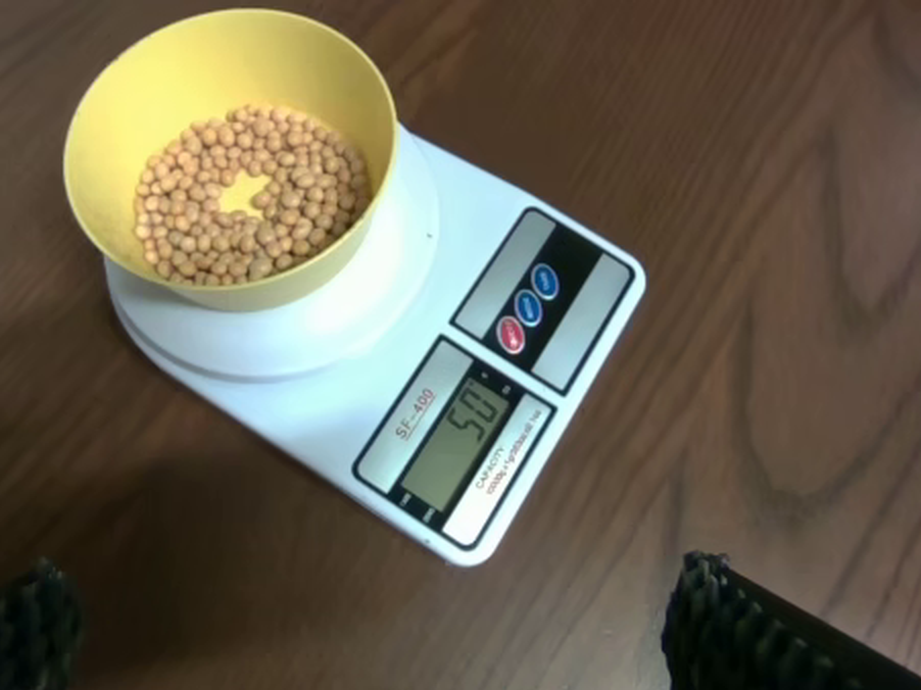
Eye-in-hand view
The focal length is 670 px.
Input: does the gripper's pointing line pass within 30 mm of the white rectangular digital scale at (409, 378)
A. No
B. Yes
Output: A. No
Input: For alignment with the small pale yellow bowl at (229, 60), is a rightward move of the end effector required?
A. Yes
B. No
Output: B. No
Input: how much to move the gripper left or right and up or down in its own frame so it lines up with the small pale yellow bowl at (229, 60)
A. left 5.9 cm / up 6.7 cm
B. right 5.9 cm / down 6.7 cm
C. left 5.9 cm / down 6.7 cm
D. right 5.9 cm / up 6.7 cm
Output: A. left 5.9 cm / up 6.7 cm
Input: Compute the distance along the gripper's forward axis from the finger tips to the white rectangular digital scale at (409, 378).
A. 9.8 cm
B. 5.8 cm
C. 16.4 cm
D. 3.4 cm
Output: C. 16.4 cm
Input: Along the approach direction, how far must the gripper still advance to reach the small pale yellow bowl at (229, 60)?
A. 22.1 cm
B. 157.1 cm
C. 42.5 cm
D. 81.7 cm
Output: A. 22.1 cm
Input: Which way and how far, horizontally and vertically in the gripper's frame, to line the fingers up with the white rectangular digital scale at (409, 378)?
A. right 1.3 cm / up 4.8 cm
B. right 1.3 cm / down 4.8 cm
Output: B. right 1.3 cm / down 4.8 cm
